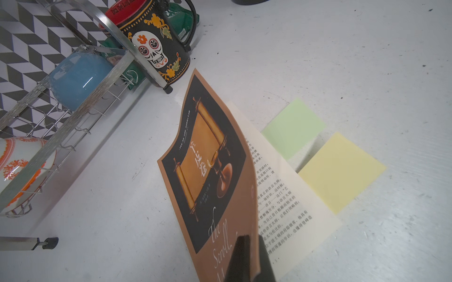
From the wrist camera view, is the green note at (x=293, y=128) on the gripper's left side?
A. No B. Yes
A
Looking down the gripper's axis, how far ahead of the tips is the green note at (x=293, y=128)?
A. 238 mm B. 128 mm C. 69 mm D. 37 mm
B
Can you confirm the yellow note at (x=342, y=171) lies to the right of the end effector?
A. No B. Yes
B
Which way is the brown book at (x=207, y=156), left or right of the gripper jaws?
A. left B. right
A
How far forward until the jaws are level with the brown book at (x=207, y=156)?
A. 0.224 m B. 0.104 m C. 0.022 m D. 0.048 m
B
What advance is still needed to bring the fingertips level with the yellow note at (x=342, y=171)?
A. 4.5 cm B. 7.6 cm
B
